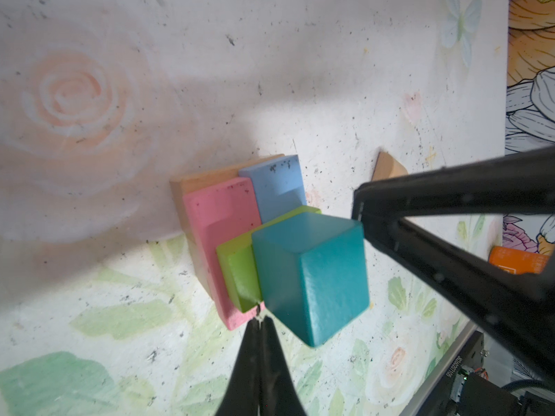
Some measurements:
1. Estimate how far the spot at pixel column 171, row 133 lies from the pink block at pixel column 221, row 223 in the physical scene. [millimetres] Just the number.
61
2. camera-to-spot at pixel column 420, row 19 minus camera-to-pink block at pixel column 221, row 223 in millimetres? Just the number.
146
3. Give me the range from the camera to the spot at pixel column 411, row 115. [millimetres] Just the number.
252
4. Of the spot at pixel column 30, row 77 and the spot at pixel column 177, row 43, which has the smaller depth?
spot at pixel column 30, row 77
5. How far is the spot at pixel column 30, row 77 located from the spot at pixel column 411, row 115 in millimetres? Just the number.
295
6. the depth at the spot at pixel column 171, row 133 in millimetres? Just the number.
123
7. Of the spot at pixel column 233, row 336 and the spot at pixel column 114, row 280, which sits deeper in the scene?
spot at pixel column 233, row 336
